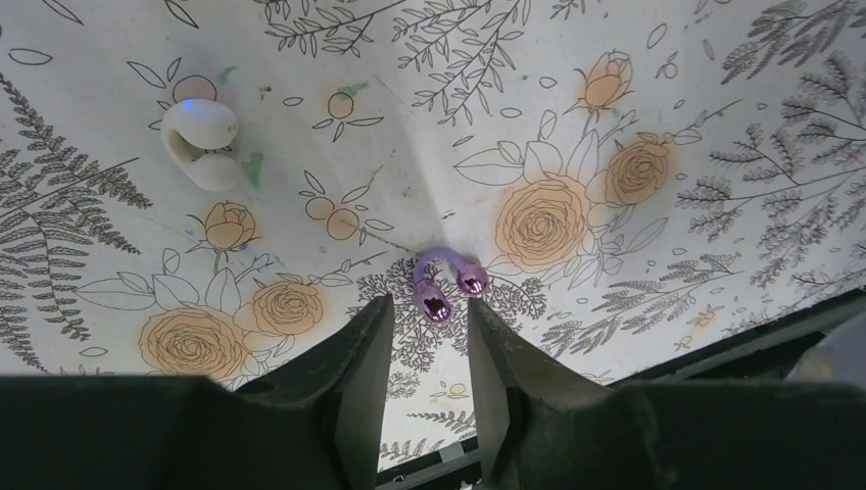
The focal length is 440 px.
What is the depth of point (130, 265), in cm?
15.3
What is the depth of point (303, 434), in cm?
4.9
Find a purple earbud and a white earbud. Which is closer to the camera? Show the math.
Purple earbud: at (431, 301), depth ≈ 16.6 cm
White earbud: at (199, 123), depth ≈ 12.4 cm
Compare the depths: 12.4 < 16.6
Closer to the camera: white earbud
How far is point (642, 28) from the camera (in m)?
0.144
